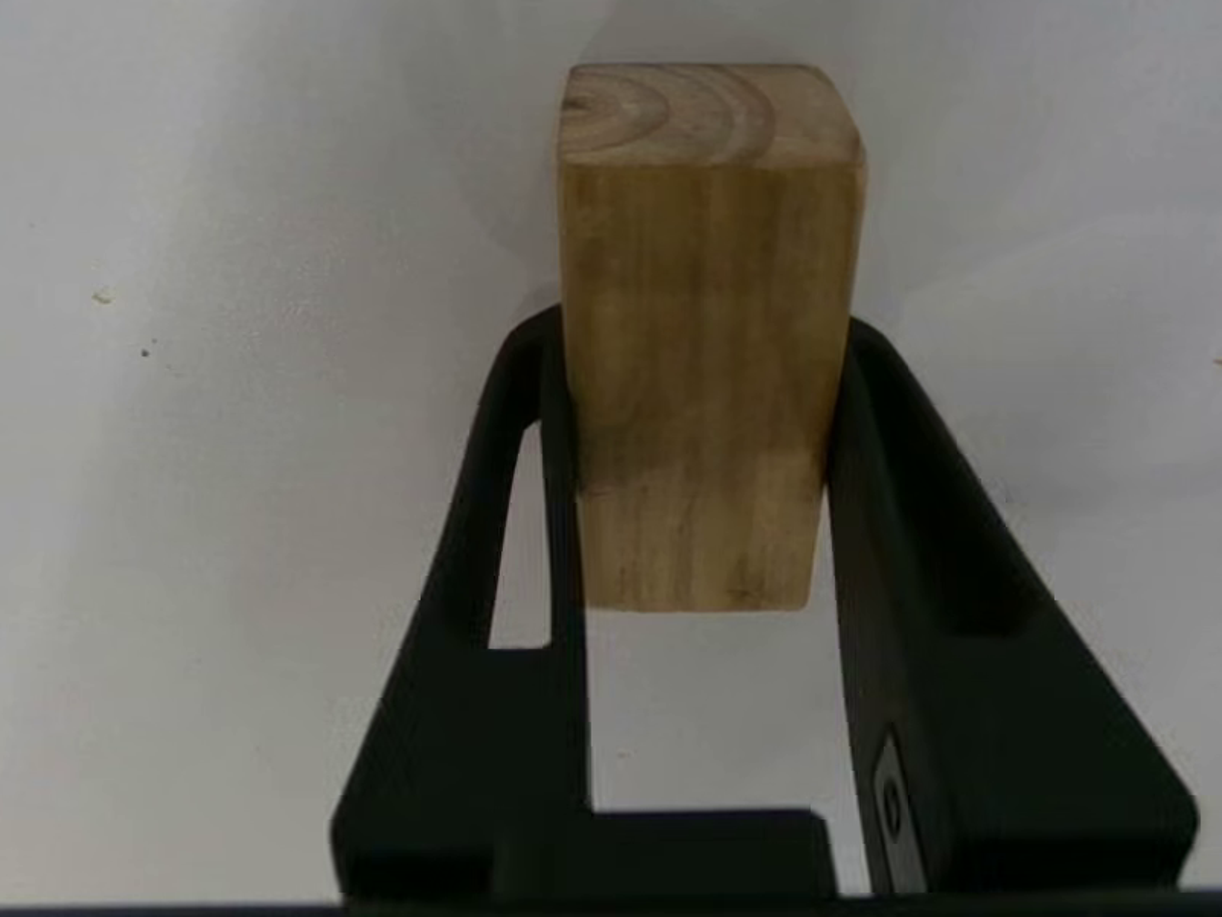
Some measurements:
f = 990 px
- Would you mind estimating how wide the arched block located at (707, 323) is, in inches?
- 1in
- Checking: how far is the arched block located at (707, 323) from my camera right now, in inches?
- 4in
